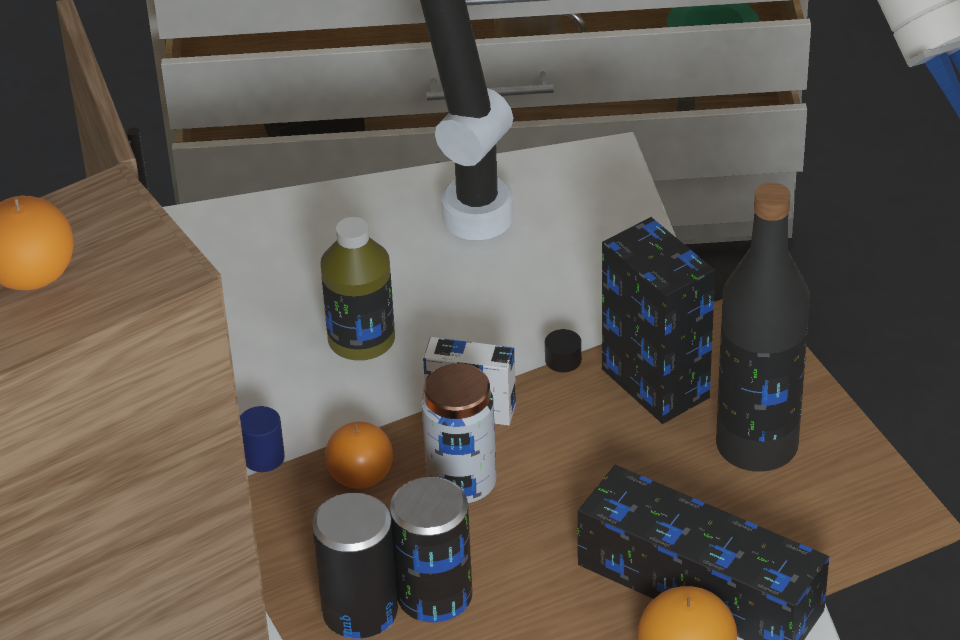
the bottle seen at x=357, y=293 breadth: 0.06 m
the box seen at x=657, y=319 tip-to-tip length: 0.19 m
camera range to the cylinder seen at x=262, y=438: 2.37 m
